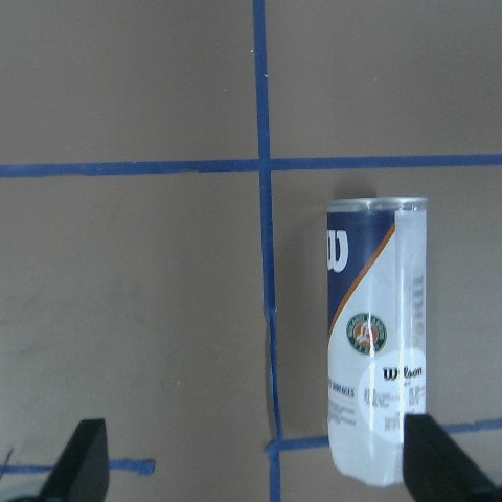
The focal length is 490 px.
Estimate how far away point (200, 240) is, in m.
0.400
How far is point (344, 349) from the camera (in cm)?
36.5
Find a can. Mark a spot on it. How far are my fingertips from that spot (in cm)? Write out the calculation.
Where the fingertips would meet: pixel (251, 427), depth ≈ 16.0 cm
Can: pixel (377, 235), depth ≈ 34.7 cm
Ahead = object depth − fingertip depth = 34.7 − 16.0 = 18.7 cm
Right of the fingertips ≈ 10.4 cm
Down from the fingertips ≈ -7.0 cm
Total distance = √(ahead² + right² + down²) = √(18.7² + 10.4² + (-7.0)²) = 22.5 cm
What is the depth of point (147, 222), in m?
0.394
